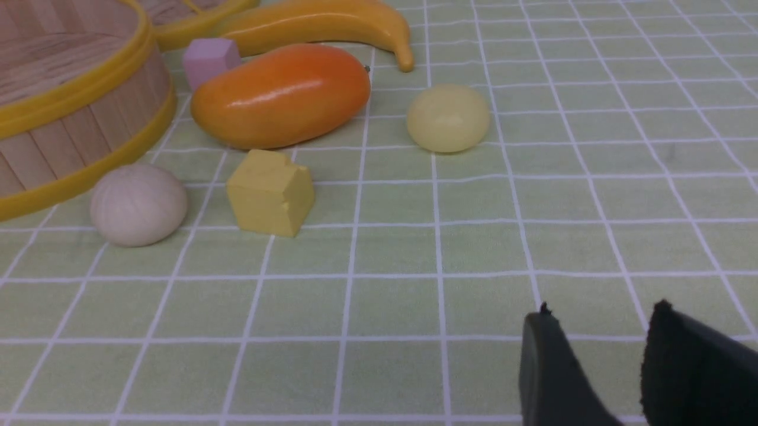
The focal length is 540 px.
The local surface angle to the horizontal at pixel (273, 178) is 0 degrees.
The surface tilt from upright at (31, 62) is 89 degrees.
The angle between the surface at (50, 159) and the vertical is 0 degrees.
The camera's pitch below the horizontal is 42 degrees.
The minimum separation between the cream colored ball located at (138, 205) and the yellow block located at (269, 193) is 29 millimetres.
